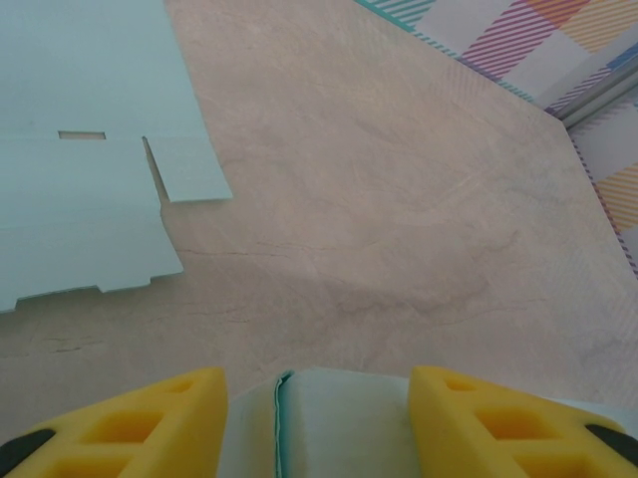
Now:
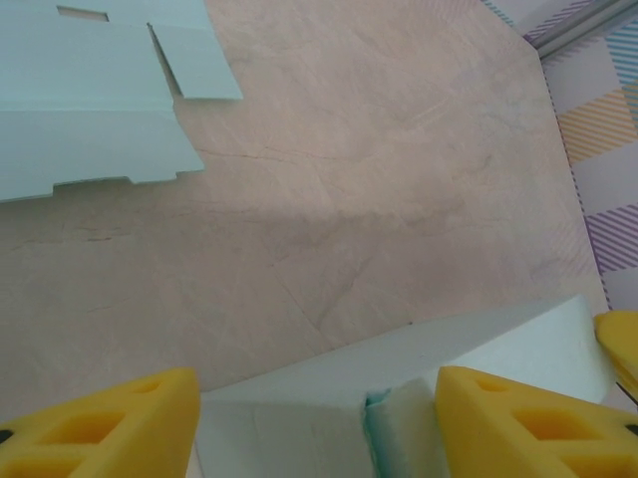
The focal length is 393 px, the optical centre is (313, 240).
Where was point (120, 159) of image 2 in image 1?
[93, 268]
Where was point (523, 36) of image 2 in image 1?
[545, 109]
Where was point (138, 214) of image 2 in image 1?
[112, 321]
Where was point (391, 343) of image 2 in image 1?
hidden
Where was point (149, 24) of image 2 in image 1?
[144, 137]
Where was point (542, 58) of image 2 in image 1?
[569, 128]
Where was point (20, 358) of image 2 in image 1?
out of view
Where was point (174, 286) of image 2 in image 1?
hidden
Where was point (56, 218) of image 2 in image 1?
[25, 330]
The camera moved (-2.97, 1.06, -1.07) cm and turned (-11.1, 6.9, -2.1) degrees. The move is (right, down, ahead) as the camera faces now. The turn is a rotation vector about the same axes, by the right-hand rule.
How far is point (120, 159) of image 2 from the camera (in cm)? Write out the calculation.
Same point in image 1: (93, 268)
Lens distortion: small
With the camera's turn undone = (93, 268) rotated by (11.1, -6.9, 2.1) degrees = (24, 181)
Parallax in x = 24 - 120 = -96 px
Pixels from centre = 24 - 313 = -289 px
Depth = (focal length * move right - pixels from centre * move ahead) / parallax = (393 * (-2.97) - (-289) * (-1.07)) / (-96) = (-1167.21 - 309.23) / (-96) = -1476.44 / (-96) = 15.4 cm
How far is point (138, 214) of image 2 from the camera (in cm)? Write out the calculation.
Same point in image 1: (112, 321)
Lens distortion: small
With the camera's turn undone = (112, 321) rotated by (11.1, -6.9, 2.1) degrees = (51, 238)
Parallax in x = 51 - 138 = -87 px
Pixels from centre = 51 - 313 = -262 px
Depth = (focal length * move right - pixels from centre * move ahead) / parallax = (393 * (-2.97) - (-262) * (-1.07)) / (-87) = (-1167.21 - 280.34) / (-87) = -1447.55 / (-87) = 16.6 cm
